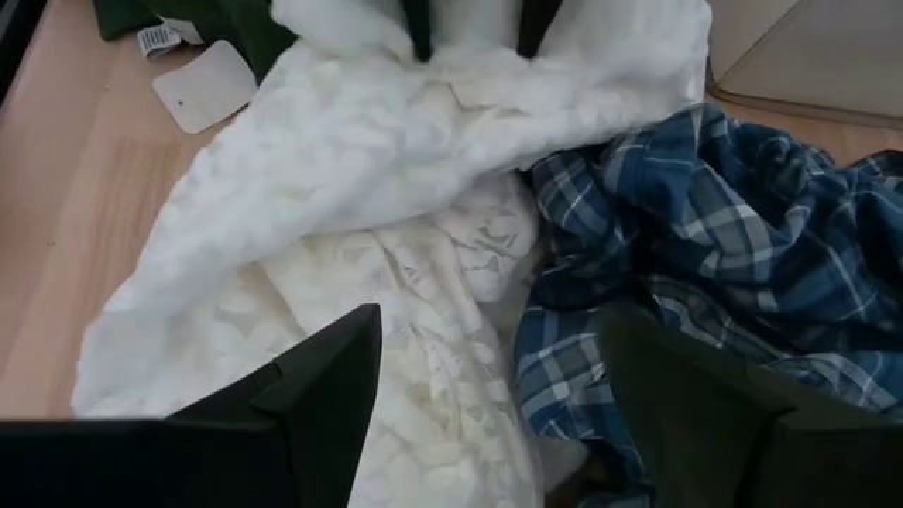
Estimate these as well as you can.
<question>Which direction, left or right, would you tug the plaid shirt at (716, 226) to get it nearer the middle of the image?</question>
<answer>left</answer>
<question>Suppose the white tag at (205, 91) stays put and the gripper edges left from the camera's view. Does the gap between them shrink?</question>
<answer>yes</answer>
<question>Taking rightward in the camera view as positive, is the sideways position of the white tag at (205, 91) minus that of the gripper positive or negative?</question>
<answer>negative</answer>
